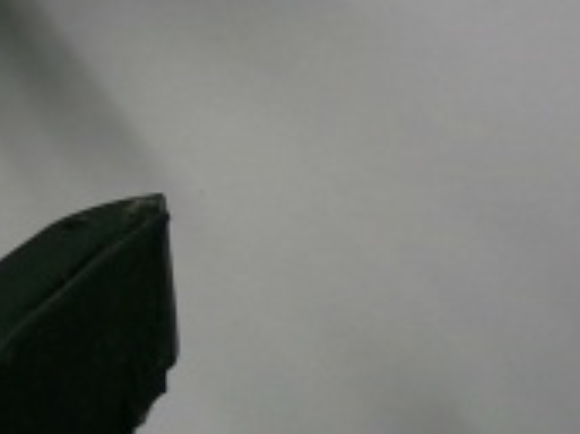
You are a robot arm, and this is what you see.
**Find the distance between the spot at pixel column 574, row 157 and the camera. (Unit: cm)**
21.5 centimetres.

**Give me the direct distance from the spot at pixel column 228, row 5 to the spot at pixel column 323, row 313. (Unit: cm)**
15.3 centimetres.

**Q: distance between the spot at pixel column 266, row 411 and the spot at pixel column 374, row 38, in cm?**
14.2 centimetres.

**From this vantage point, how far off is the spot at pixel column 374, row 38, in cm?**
27.0 centimetres.

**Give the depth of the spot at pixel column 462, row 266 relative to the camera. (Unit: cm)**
20.3 centimetres.

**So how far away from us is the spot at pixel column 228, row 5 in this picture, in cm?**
30.5 centimetres.

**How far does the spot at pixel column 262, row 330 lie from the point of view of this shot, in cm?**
20.9 centimetres.

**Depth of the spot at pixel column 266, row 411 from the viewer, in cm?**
19.5 centimetres.

